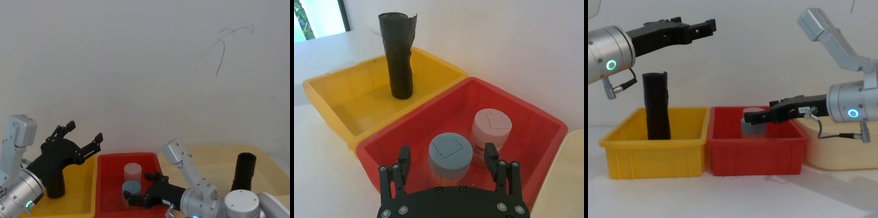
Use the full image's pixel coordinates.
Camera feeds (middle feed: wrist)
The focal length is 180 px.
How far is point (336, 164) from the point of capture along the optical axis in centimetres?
27.0

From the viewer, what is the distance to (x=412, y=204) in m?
0.102

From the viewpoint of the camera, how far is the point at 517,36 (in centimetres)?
33.3

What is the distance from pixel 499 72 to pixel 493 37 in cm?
7.4

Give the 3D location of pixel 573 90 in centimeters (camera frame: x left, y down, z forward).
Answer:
(-23.0, -3.3, 30.4)

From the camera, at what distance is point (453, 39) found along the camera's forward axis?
44.0 cm

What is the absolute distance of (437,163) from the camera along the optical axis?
0.613 feet

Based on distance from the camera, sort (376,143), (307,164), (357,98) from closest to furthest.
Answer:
(376,143) → (307,164) → (357,98)

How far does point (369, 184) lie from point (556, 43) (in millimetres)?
363

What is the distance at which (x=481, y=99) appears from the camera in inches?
13.58

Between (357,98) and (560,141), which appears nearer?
(560,141)

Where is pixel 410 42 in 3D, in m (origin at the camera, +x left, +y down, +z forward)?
(0.052, -0.116, 0.312)

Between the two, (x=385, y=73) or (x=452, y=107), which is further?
(x=385, y=73)

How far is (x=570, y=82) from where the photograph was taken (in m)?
0.301

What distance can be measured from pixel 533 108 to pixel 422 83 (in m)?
0.247

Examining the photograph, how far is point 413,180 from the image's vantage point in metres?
0.258

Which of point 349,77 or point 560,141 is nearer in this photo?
point 560,141

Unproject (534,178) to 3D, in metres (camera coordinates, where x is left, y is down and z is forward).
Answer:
(-0.103, 0.075, 0.192)

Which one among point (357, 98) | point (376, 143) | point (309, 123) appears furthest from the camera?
point (357, 98)

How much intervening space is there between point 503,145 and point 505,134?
0.090 meters

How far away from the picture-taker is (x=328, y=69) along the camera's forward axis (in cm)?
46.9

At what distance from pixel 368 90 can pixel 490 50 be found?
0.282m

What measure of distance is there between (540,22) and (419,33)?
0.321 m
